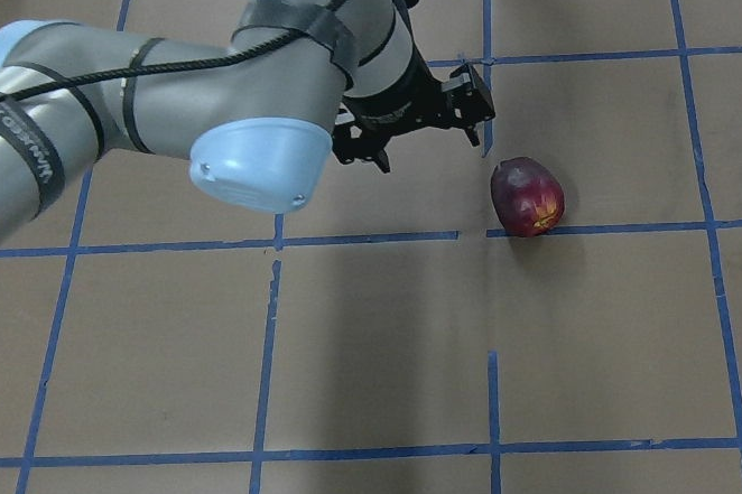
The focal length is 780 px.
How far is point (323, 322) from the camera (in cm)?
85.0
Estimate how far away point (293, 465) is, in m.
0.79
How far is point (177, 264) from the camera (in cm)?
89.2
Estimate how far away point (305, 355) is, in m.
0.84
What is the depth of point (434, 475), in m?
0.78
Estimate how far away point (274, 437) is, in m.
0.80
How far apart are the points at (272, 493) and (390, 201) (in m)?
0.34
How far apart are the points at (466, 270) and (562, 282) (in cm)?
10.6
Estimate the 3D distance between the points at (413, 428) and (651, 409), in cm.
24.3
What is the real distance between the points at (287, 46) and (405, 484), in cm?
47.0
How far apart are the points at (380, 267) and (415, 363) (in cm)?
11.8
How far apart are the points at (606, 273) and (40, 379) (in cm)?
62.1
